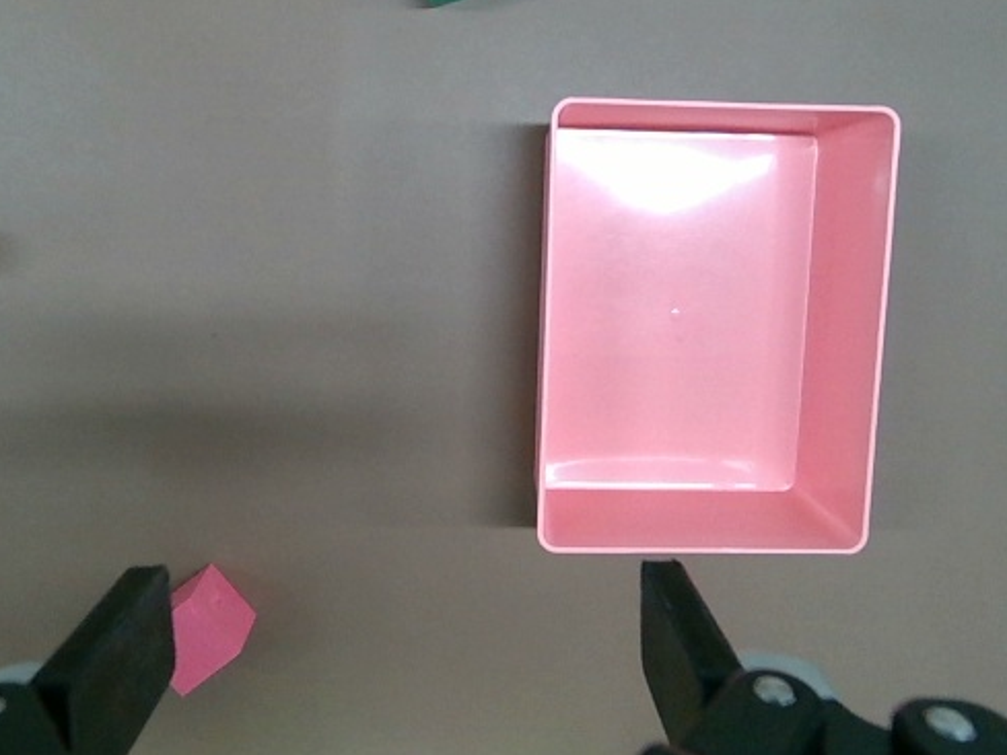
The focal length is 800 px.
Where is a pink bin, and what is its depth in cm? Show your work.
Location: (717, 245)
Edge pixels: (541, 323), (883, 335)
Apparent size = √((883 − 541)² + (335 − 323)²) = 342 px
Real size ≈ 25.4 cm
Depth = focal length × real size / apparent size = 800 × 25.4 / 342 = 59.4 cm
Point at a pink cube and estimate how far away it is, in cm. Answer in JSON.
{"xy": [211, 612], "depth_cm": 61.6}
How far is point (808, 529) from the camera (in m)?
0.605
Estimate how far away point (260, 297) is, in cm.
64.8
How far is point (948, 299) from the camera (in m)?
0.658
